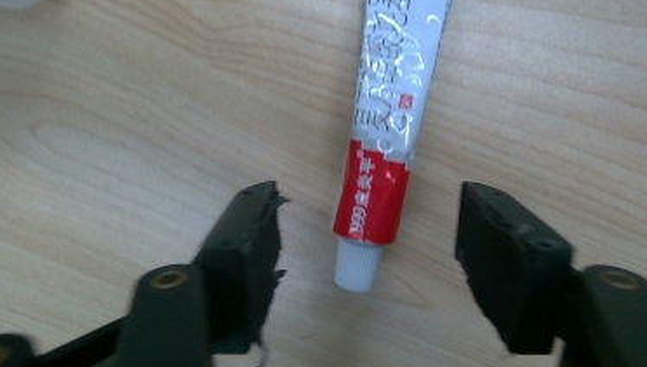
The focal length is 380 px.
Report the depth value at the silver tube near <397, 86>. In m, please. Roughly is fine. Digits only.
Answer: 0.10
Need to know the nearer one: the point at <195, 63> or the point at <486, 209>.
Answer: point at <486, 209>
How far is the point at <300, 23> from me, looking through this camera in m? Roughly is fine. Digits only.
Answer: 0.12
